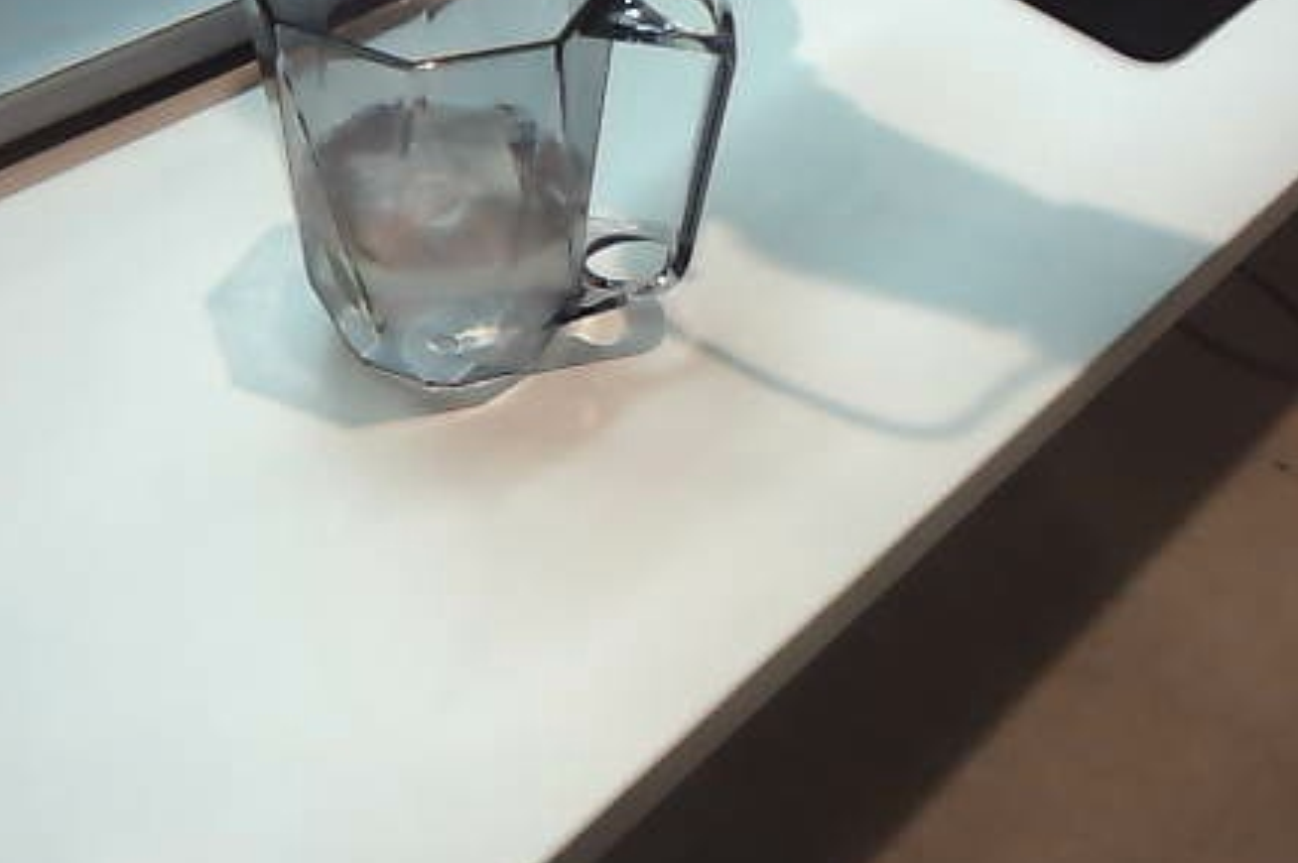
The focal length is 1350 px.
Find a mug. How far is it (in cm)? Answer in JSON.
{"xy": [442, 4], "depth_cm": 33.7}
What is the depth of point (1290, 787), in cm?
120.4
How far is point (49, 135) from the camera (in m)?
0.401
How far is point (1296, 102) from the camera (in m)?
0.468
